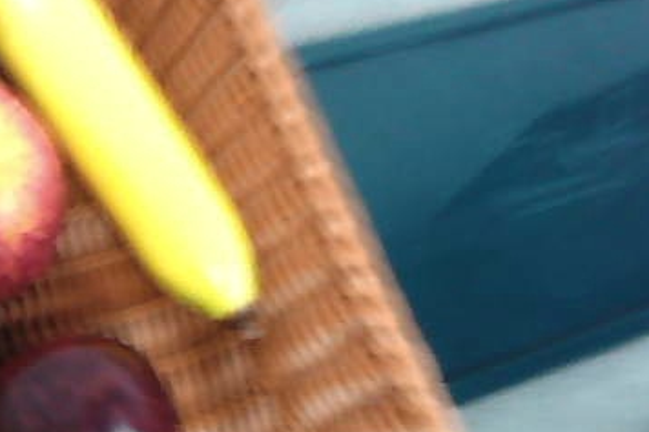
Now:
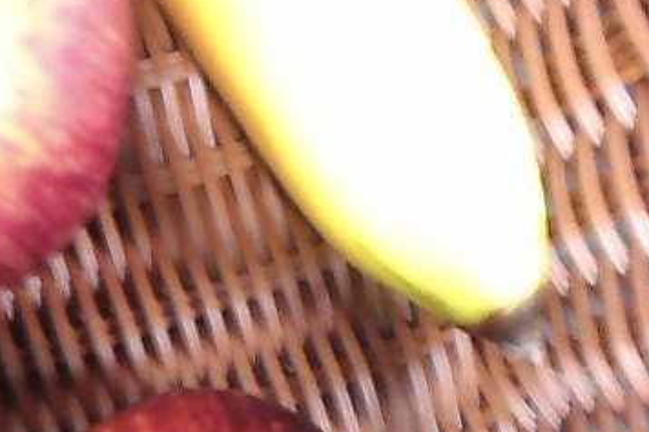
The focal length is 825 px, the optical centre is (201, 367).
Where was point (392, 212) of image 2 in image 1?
[179, 264]
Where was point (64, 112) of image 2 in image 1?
[37, 213]
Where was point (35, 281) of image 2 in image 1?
[17, 308]
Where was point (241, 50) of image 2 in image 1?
[114, 199]
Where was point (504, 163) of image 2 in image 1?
[225, 243]
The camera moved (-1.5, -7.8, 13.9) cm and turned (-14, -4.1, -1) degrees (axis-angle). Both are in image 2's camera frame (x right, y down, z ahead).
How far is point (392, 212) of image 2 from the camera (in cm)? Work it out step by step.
Match in image 1: (179, 264)
Lens distortion: small
Without the rotation = (179, 264) rotated by (14, 4.1, 1) degrees = (243, 48)
Shift in y = 48 - 212 = -164 px
Pixels from centre = 48 - 367 = -319 px
Depth = (focal length · move down - pixels from centre · move ahead) / shift = (825 · (-7.8) - (-319) · 13.9) / (-164) = (-6435 - (-4434.1)) / (-164) = -2000.9 / (-164) = 12.2 cm
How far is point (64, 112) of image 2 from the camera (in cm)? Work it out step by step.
Match in image 1: (37, 213)
Lens distortion: small
Without the rotation = (37, 213) rotated by (14, 4.1, 1) degrees = (92, -10)
Shift in y = -10 - 112 = -122 px
Pixels from centre = -10 - 367 = -377 px
Depth = (focal length · move down - pixels from centre · move ahead) / shift = (825 · (-7.8) - (-377) · 13.9) / (-122) = (-6435 - (-5240.3)) / (-122) = -1194.7 / (-122) = 9.8 cm
